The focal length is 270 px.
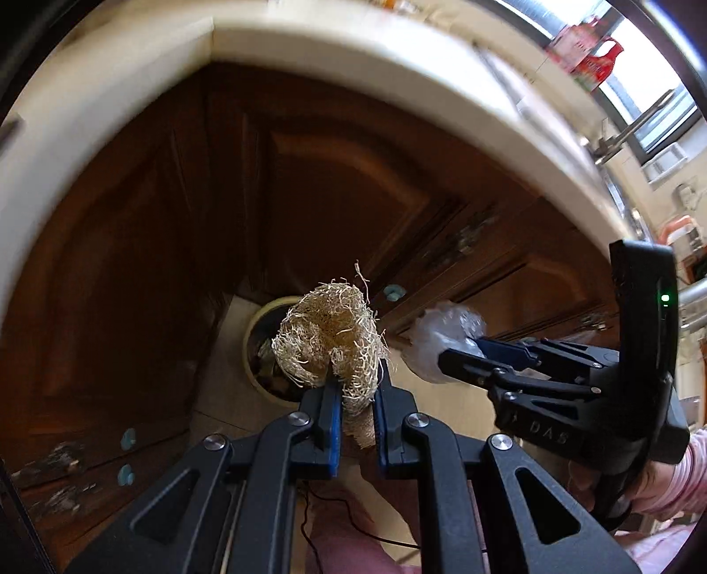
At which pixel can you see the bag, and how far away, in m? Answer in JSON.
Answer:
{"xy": [442, 340], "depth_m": 0.186}

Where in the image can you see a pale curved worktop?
(397, 58)

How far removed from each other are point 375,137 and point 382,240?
0.513 ft

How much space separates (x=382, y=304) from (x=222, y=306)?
0.411 meters

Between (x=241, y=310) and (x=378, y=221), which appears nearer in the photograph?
(x=378, y=221)

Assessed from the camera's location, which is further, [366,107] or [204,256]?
[204,256]

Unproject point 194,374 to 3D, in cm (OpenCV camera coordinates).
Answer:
(-36.9, 17.6, 54.3)

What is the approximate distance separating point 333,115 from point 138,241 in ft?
0.701

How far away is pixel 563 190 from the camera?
7.38 inches

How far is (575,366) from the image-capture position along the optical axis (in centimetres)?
12.4

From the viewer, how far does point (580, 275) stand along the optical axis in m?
0.301

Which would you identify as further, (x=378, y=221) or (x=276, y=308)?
(x=276, y=308)

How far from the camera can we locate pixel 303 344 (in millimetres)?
118

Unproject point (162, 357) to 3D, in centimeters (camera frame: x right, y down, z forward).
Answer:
(-28.6, 8.9, 33.4)

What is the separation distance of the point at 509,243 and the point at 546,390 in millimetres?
240

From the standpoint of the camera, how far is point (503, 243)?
300 mm

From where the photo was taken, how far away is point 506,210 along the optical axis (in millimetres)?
241

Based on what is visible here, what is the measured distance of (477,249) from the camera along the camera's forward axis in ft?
1.046

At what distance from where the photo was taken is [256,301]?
760 mm
